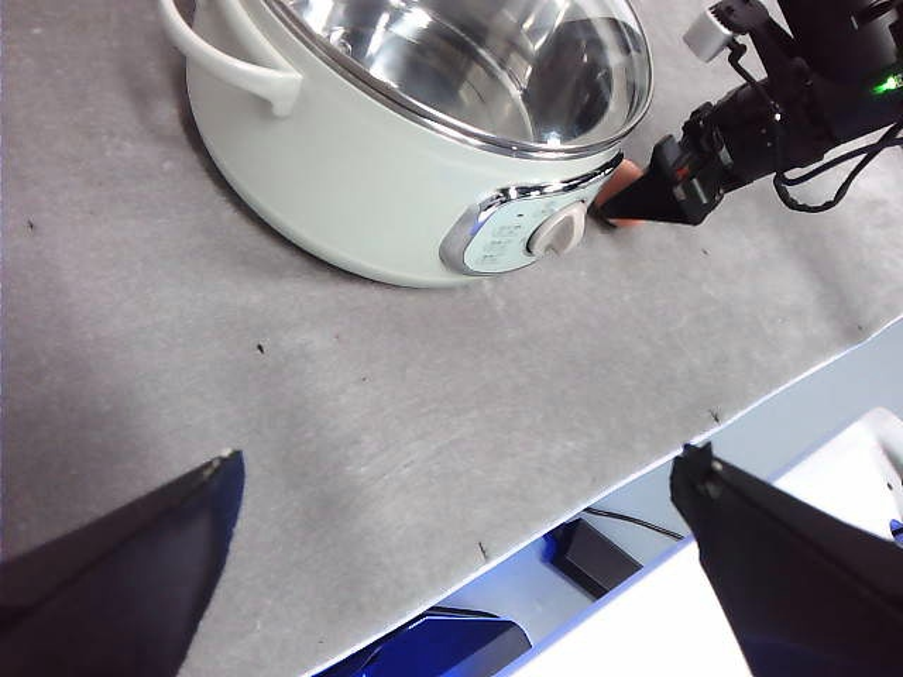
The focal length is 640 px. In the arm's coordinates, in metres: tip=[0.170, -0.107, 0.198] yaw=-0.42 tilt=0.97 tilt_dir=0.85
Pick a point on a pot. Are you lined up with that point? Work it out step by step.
Pot: at (353, 154)
Going straight down, the gripper lands at: (286, 613)
Offset right in the image ~ -0.016 m (measured in the arm's xy plane; from this camera angle, the point appears right of the landing spot)
Offset up in the image ~ 0.175 m
Image right, in the arm's axes = (cos(yaw), sin(yaw)) = (cos(-0.42), sin(-0.42)) = (0.913, -0.408)
Image up, in the arm's axes = (-sin(yaw), cos(yaw)) = (0.408, 0.913)
Move = offset right * image right + offset up * image up = -0.016 * (0.913, -0.408) + 0.175 * (0.408, 0.913) = (0.057, 0.166) m
Target = tip + move = (0.170, -0.107) + (0.057, 0.166) = (0.227, 0.059) m
Distance to move = sqrt(0.057**2 + 0.166**2) = 0.176 m
Lined up (within 0.02 m)? 0.176 >= 0.02, so no
